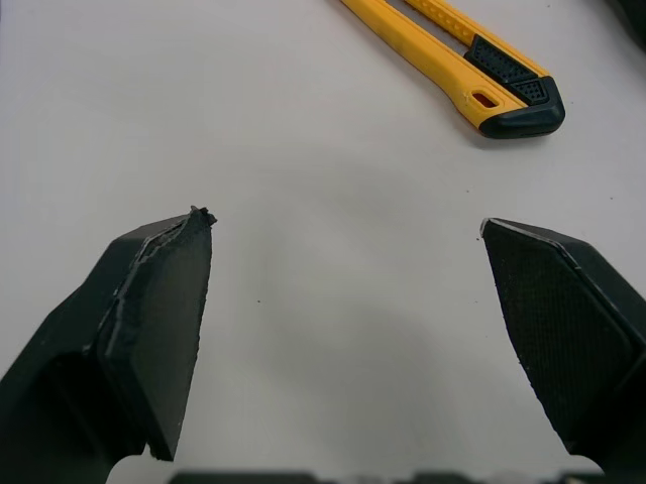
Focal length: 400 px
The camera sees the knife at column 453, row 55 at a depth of 17.3 cm.
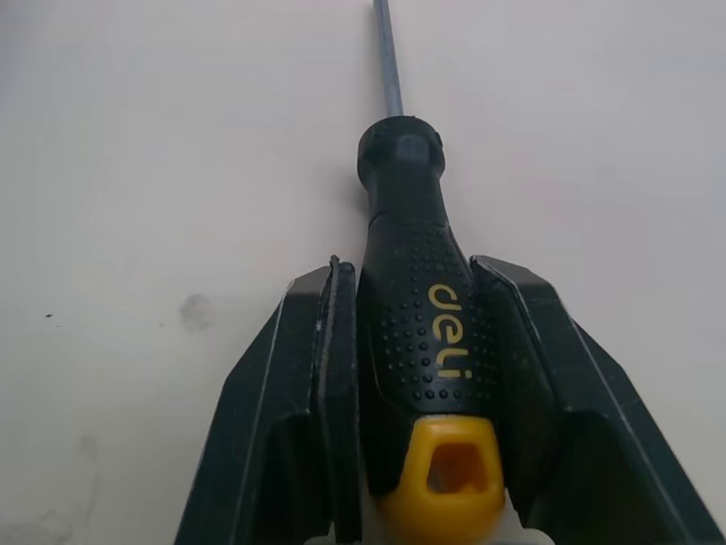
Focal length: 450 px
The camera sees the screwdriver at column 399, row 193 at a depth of 9.6 cm.
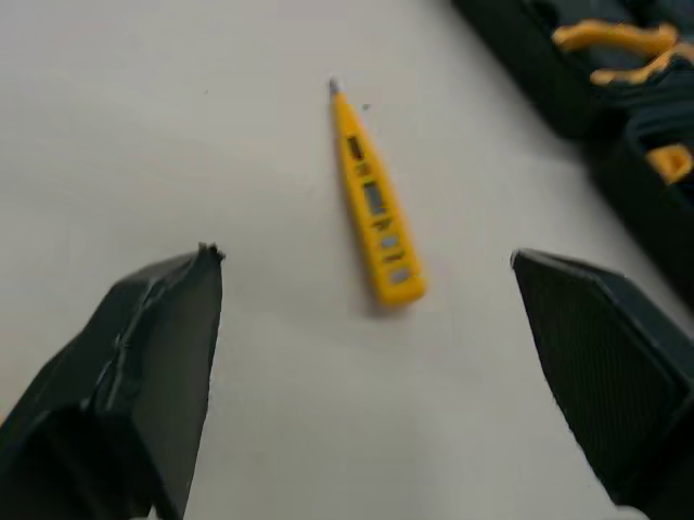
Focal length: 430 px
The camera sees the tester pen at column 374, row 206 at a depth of 17.7 cm.
